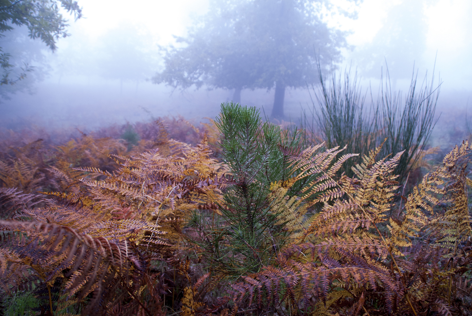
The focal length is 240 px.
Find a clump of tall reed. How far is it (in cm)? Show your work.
Position in the image: (373, 117)
Opposite edges: (305, 113), (434, 124)
Apparent span = √((434 − 305)² + (124 − 113)²) = 129 px
Real span ≈ 136.5 cm
Depth = focal length × real span / apparent span = 240 × 136.5 / 129 = 254.0 cm
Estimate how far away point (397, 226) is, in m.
1.490
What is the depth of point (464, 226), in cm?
148.0
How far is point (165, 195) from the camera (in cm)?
153.0
